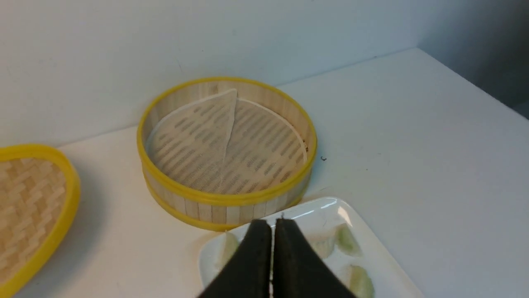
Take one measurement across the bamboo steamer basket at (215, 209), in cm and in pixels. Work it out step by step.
Physical size ≈ 25.7 cm
Edges: (145, 179), (309, 118)
Size in the image = √((309 - 145)² + (179 - 118)²) = 175 px
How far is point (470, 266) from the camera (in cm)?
50.3
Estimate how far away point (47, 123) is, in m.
0.545
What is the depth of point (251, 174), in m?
0.541
